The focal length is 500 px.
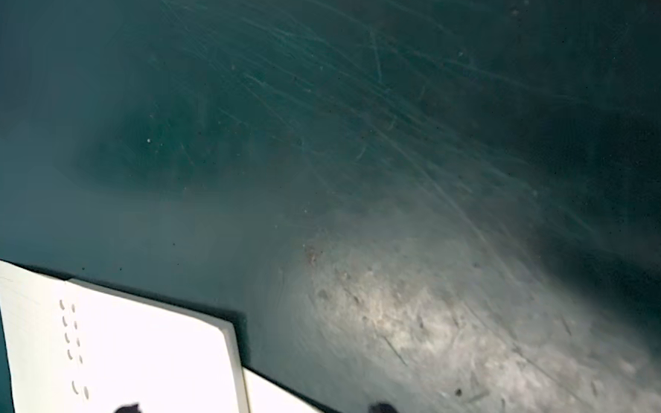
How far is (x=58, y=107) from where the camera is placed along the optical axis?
25.0 centimetres

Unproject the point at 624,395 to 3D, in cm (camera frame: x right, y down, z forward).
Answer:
(5.9, 3.6, 11.9)

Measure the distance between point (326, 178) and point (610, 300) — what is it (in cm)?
7.3

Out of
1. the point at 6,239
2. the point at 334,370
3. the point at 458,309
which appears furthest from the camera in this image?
the point at 6,239

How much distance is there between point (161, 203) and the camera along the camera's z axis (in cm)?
20.7

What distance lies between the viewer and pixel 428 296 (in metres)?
0.141

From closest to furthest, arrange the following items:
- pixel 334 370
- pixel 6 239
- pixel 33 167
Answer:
pixel 334 370, pixel 33 167, pixel 6 239

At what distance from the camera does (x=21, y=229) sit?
12.31 inches

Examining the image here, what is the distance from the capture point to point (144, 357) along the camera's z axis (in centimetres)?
22.7

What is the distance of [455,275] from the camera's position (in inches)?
5.32

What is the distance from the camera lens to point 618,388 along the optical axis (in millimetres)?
120

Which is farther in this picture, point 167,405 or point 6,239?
point 6,239

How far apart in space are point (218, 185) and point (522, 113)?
4.17 inches

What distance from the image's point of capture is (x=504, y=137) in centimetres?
12.3

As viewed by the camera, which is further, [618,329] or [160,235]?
[160,235]

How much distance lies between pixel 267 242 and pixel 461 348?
68 millimetres

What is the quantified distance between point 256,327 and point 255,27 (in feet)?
0.326

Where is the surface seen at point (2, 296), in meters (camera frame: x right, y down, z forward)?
(-0.255, 0.066, 0.355)

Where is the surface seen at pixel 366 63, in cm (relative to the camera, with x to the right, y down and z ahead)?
(0.9, -3.7, 13.8)

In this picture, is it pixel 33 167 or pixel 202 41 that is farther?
pixel 33 167

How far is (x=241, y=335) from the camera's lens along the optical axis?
192mm

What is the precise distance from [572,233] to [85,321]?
242 mm
